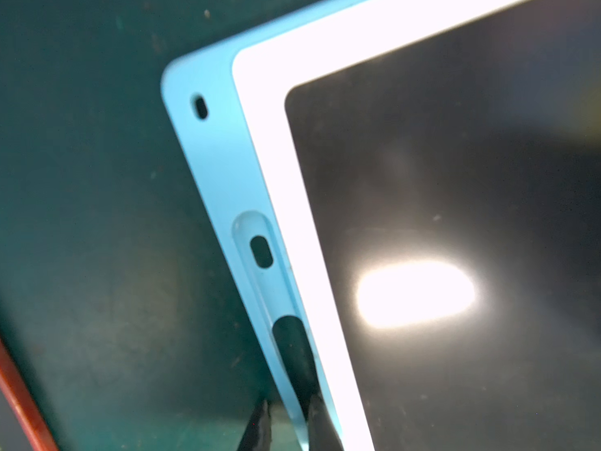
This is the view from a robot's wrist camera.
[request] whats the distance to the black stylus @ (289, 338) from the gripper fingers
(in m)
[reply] 0.026 metres
